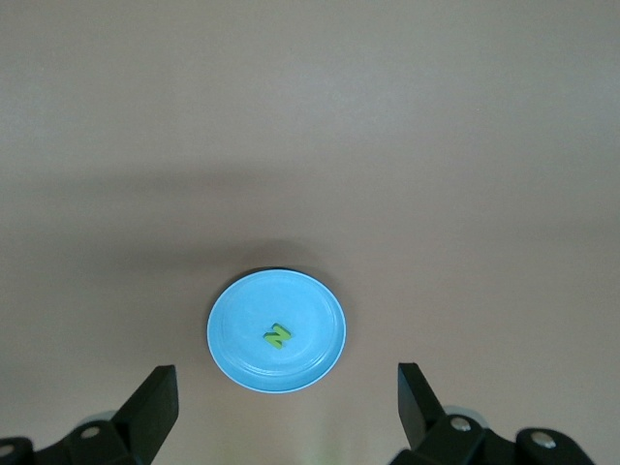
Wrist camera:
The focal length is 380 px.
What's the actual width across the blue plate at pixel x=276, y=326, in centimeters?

Around 19.8 cm, I'd say.

